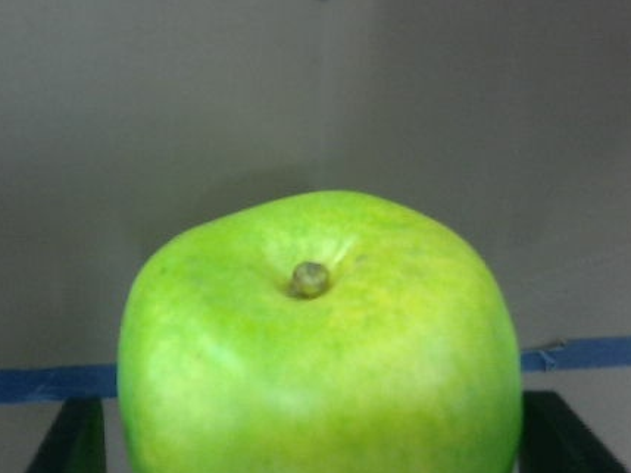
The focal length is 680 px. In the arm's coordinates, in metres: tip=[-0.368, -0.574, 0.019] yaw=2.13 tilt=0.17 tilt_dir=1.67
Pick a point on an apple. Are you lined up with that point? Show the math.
Apple: pixel (319, 348)
Going straight down, the gripper lands at: (291, 372)
Offset right in the picture ≈ -0.005 m (measured in the arm's xy plane; from this camera angle, the point appears right of the landing spot)
Offset up in the picture ≈ 0.031 m
Picture right, in the arm's axes = (cos(yaw), sin(yaw)) = (cos(2.13), sin(2.13)) = (-0.531, 0.848)
Picture up, in the arm's axes = (-sin(yaw), cos(yaw)) = (-0.848, -0.531)
Move = offset right × picture right + offset up × picture up = -0.005 × (-0.531, 0.848) + 0.031 × (-0.848, -0.531) = (-0.024, -0.021) m
Goal = tip + move = (-0.368, -0.574) + (-0.024, -0.021) = (-0.392, -0.595) m
Distance to move = √((-0.024)² + (-0.021)²) = 0.032 m
Lined up (within 0.02 m)? 0.032 ≥ 0.02, so no
